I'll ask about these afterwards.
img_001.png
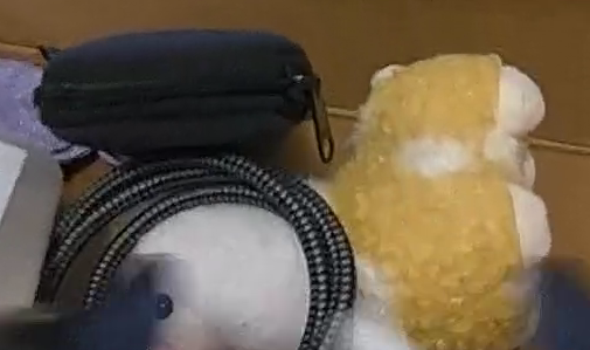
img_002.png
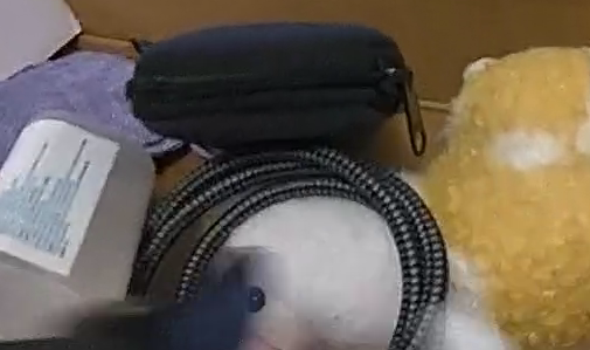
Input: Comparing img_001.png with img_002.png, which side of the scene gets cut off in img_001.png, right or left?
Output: Left.
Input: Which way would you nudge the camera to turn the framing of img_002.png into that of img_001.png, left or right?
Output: Right.
